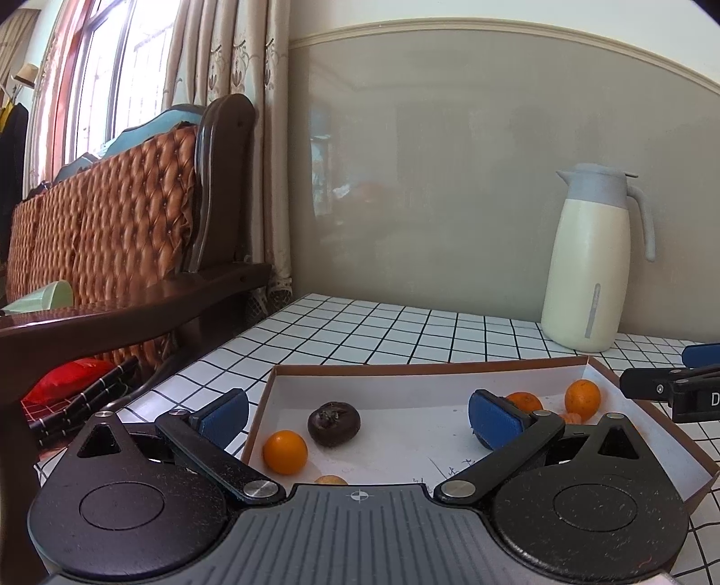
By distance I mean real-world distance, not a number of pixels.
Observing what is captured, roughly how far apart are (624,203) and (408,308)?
1.322 ft

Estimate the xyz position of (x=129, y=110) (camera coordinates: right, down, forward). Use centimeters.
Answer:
(-89.5, -78.0, 90.5)

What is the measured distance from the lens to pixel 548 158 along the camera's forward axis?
1.552 ft

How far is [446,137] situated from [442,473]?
0.53m

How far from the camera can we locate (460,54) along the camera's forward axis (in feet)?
1.52

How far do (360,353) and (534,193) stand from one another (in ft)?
1.32

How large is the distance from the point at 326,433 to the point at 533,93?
61.2 centimetres

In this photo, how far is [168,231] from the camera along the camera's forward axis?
0.51 meters

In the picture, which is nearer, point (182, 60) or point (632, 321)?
point (632, 321)

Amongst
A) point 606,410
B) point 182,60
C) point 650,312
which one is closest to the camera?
point 606,410

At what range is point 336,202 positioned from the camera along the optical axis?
0.63 m

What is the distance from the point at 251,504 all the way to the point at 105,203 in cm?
83.7

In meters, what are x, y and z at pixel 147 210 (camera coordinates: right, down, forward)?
(-0.405, -0.192, 0.529)

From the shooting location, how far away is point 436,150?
0.54 meters

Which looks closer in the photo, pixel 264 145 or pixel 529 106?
pixel 529 106

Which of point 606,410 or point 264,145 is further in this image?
point 264,145

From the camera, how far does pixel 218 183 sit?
1.701 feet

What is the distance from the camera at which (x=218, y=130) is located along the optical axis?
486 mm

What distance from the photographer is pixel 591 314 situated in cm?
39.2

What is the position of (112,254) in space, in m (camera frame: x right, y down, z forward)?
(-0.523, -0.119, 0.566)

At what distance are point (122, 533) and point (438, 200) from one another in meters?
0.60

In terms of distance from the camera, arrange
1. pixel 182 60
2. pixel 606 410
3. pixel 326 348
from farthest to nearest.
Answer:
pixel 182 60, pixel 326 348, pixel 606 410

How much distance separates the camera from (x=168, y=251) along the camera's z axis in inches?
19.98
